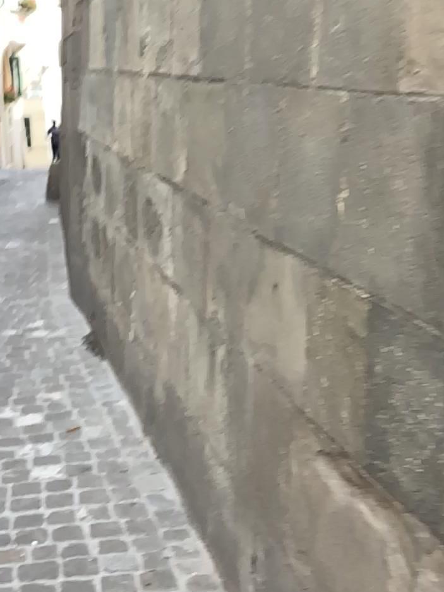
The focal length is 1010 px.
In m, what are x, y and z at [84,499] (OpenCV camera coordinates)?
(-0.45, 0.67, 3.36)

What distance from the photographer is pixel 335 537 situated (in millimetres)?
2075

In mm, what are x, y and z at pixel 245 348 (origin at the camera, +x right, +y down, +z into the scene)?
(60, 135, 2648)

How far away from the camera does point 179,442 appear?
342 centimetres

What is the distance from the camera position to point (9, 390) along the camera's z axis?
444 centimetres

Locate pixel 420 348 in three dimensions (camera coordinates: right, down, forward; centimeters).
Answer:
(32, 8, 166)

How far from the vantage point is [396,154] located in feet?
5.61

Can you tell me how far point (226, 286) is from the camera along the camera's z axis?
2.77 m

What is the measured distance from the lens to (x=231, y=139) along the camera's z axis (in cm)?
266

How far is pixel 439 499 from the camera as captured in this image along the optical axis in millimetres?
1621

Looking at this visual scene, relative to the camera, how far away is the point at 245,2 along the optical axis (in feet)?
8.21

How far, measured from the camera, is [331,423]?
6.82 ft
